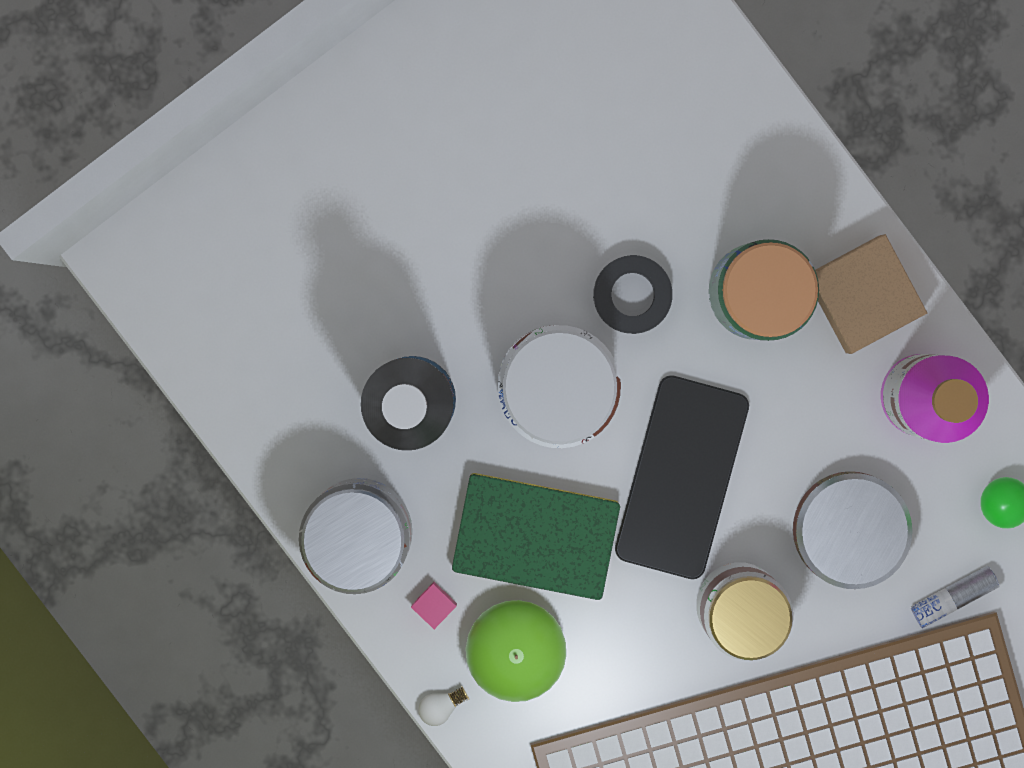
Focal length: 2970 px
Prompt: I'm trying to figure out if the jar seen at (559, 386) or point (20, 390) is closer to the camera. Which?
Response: the jar seen at (559, 386)

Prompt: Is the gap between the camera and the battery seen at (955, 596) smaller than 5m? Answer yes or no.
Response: yes

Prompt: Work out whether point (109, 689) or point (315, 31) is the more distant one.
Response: point (109, 689)

